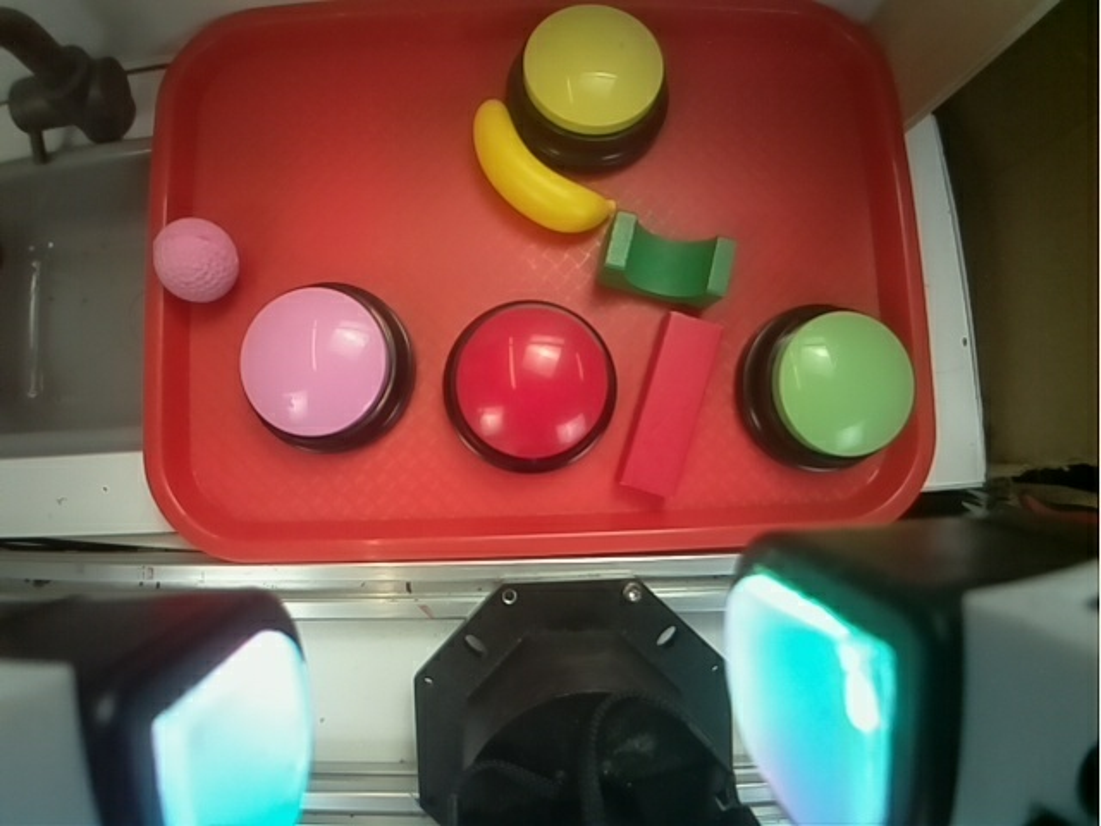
For my lab report, what is the width of the small pink dimpled ball? Answer in m. No need to be exact. Leave out the unit.
0.04

Please tell me the depth of the green arch block as seen from the camera. Answer in m. No need to be exact. Leave out the unit.
0.29

What is the true length of the red bar, not its size in pixels? Answer in m. No need to be exact. Leave out the unit.
0.09

Edge to edge, how wide is the red button located at (528, 377)? Answer in m. No need to be exact. Leave out the unit.
0.08

i wonder if the red bar is wider than 0.07 meters
(yes/no)
No.

what is distance of the yellow button located at (594, 74) to the camera
Answer in m. No need to be exact. Leave out the unit.
0.27

